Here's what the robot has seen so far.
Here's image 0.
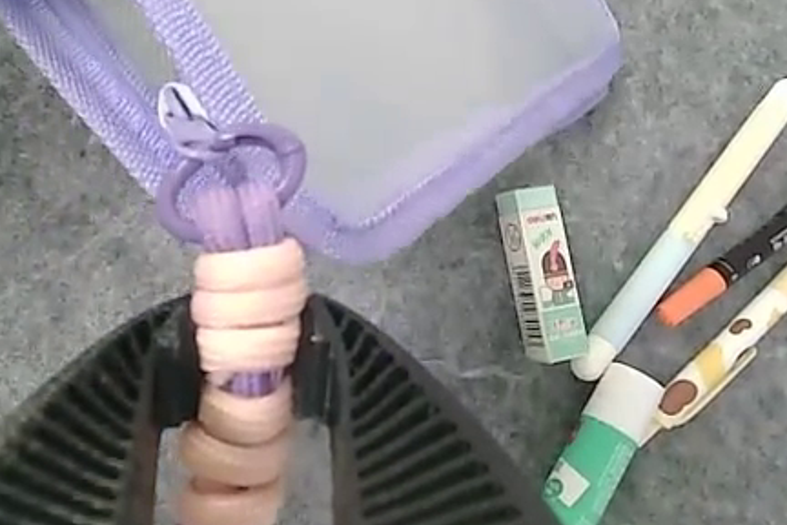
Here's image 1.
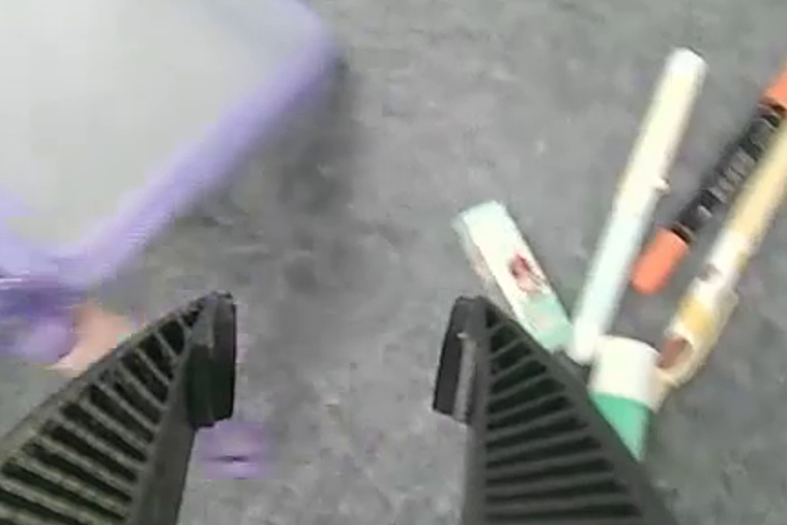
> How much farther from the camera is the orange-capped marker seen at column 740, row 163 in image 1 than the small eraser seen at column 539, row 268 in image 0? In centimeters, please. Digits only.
6.0
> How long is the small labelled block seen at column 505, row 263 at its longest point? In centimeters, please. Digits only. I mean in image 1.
6.3
